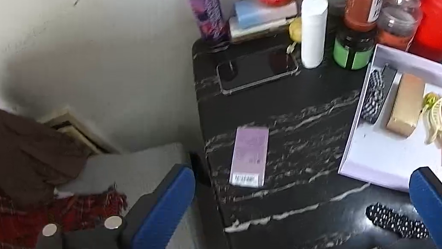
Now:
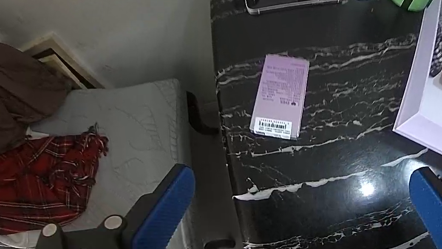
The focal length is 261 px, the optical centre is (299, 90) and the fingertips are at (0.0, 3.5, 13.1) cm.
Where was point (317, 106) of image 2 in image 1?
[278, 161]
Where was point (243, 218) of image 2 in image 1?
[233, 247]
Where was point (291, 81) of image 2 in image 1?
[256, 146]
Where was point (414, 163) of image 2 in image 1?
[359, 195]
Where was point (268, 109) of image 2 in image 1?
[241, 167]
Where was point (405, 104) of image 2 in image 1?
[345, 151]
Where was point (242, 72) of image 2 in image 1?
[222, 140]
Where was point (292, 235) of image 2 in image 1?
out of view
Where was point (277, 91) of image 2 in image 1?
[246, 154]
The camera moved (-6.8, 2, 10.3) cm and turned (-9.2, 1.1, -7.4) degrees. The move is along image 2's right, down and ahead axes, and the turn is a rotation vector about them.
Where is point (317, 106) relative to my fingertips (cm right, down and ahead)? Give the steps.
Same point in image 1: (278, 161)
Lens distortion: small
Corrected for the turn = (278, 161) rotated by (9.2, -1.1, 7.4) degrees = (268, 114)
Disparity in x = 268 - 317 = -49 px
Pixels from centre = 268 - 299 = -31 px
Depth = (focal length × move right - pixels from centre × move ahead) / disparity = (261 × (-6.8) - (-31) × 10.3) / (-49) = (-1774.8 - (-319.3)) / (-49) = -1455.5 / (-49) = 29.7 cm
Right of the camera = (x - centre x) × depth / focal length = (317 - 299) × 29.7 / 261 = 2.0 cm
Down from the camera = (y - centre y) × depth / focal length = (106 - 90) × 29.7 / 261 = 1.8 cm
Offset = (right, down, depth) - fingertips = (2.0, 1.8, 29.7) - (0.0, 3.5, 13.1) = (2.0, -1.7, 16.6) cm
If I closed now, would that point be between the fingertips? no
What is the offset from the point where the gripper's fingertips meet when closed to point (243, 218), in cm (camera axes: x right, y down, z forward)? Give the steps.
Same point in image 1: (233, 247)
Lens distortion: too large to triangulate
Estimated depth ≈ 23.3 cm
Right of the camera ≈ -5.5 cm
Down from the camera ≈ 12.7 cm
Offset = (right, down, depth) - fingertips = (-5.5, 12.7, 23.3) - (0.0, 3.5, 13.1) = (-5.5, 9.2, 10.2) cm
If I closed now, would that point be between the fingertips? no
